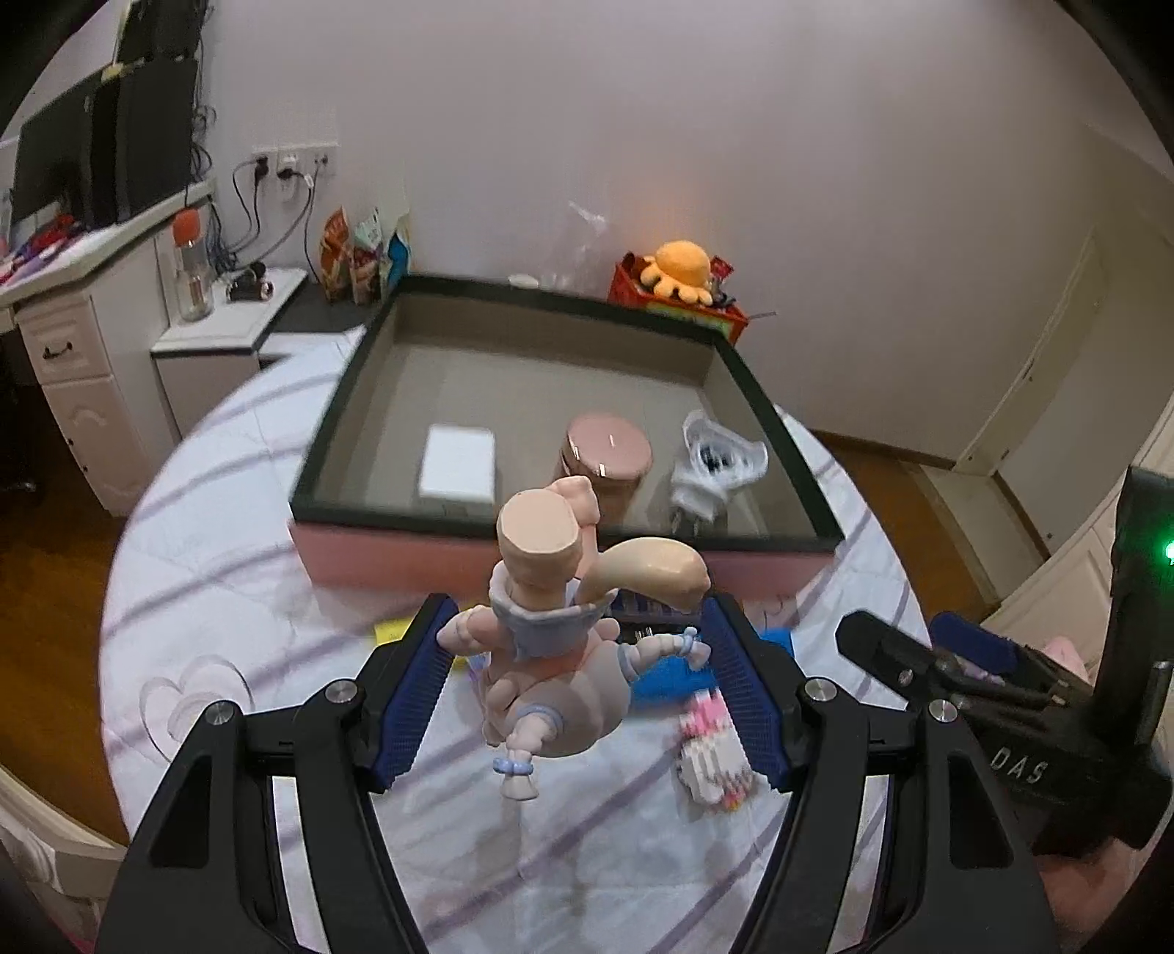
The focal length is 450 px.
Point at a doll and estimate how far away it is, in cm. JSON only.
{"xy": [556, 680], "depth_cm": 9.1}
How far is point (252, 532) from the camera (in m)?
0.195
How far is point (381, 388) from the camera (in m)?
0.296
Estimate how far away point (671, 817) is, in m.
0.158
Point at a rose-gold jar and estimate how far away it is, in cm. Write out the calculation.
Position in the image: (605, 448)
Opposite edges: (563, 445), (639, 485)
Span in the image = sqrt((639 - 563)^2 + (485 - 445)^2) = 86 px
Real span: about 4.3 cm
Distance = focal length * real span / span in the image = 450 * 4.3 / 86 = 22.5 cm
